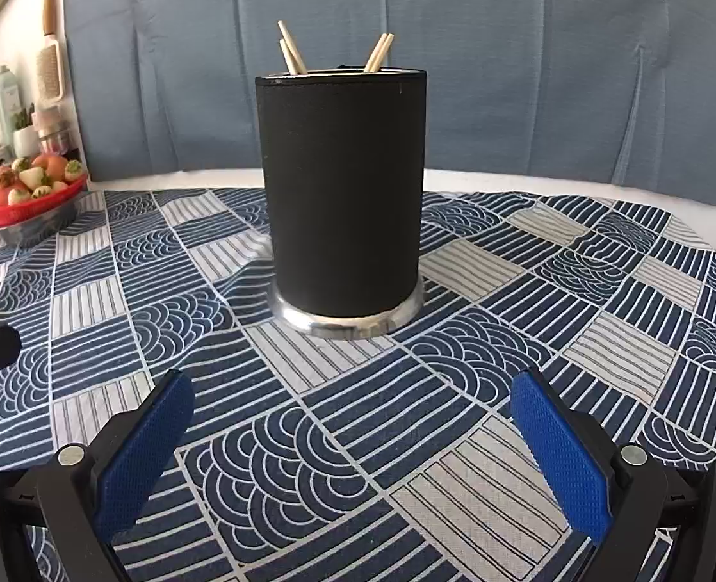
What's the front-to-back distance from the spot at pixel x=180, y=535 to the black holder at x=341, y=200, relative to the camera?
approximately 73 millimeters
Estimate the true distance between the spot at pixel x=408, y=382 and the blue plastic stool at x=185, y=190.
not in frame
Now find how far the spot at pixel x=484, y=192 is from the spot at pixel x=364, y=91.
approximately 317 millimeters
